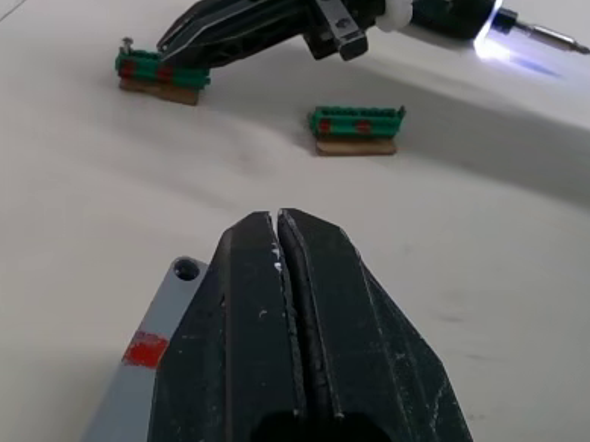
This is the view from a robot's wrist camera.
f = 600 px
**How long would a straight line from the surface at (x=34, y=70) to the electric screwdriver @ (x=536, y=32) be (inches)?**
13.4

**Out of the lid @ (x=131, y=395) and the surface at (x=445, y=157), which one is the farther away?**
surface at (x=445, y=157)

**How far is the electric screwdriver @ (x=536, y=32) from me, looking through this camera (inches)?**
17.0

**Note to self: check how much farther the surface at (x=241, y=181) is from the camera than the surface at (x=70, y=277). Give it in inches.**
2.2

